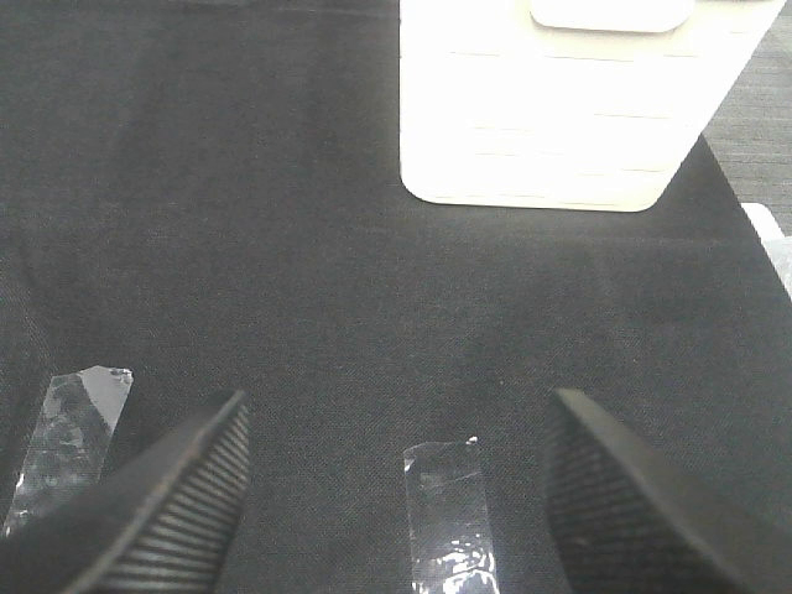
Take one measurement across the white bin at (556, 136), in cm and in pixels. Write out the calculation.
Actual size ~ 20.6 cm
Edge pixels: (400, 105), (719, 105)
Apparent size = 719 - 400 = 319 px
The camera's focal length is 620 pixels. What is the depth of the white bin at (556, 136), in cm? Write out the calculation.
Depth = focal length * actual size / apparent size = 620 * 20.6 / 319 = 40.0 cm
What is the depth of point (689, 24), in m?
0.357
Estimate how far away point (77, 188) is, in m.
0.480
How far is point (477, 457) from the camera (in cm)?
35.9
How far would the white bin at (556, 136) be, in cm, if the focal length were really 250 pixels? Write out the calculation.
Depth = focal length * actual size / apparent size = 250 * 20.6 / 319 = 16.1 cm
